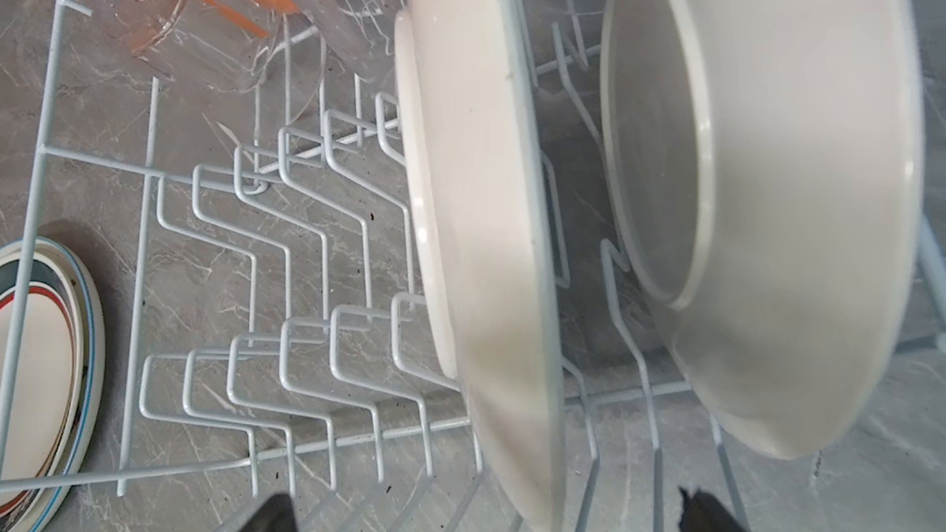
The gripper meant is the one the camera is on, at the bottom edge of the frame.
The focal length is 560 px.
Query: How far do I shift left or right to line up with the dish rack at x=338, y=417? Give it in m. Return JSON. Use signs: + is right.
Result: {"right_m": -0.078}
Query: whats the distance to the plate at x=758, y=33 from the gripper fingers
Give it in m. Return JSON.
Result: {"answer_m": 0.098}
Query: Does reaching the plain white dish at x=421, y=199 mean moving the hand left or right? Return JSON.
Result: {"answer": "left"}
Query: how much further forward from the gripper tips to the dish rack
Give it in m. Return JSON.
Result: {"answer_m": 0.159}
